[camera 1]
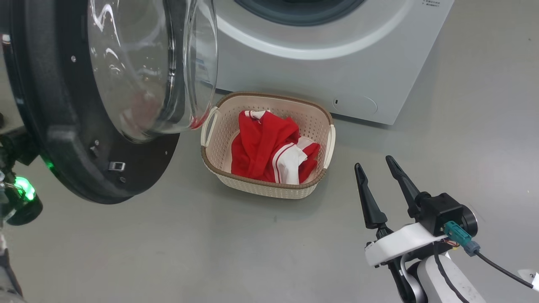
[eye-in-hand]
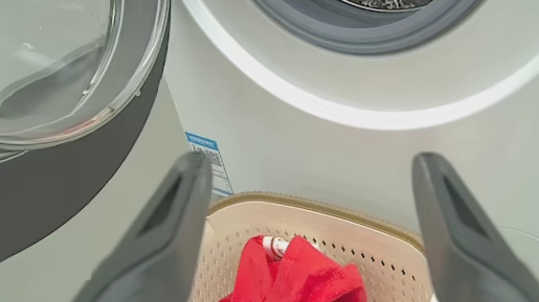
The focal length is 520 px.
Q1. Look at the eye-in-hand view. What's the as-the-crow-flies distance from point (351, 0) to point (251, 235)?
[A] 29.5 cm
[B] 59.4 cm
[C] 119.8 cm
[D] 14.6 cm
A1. A

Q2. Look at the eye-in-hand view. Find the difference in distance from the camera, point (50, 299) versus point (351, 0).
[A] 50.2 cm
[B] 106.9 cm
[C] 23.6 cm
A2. C

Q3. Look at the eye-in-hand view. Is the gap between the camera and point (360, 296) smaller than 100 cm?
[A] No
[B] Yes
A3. B

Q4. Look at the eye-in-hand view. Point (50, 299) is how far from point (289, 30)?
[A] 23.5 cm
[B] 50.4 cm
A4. B

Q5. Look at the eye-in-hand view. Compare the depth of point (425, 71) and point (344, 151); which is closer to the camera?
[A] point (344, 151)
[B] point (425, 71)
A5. B

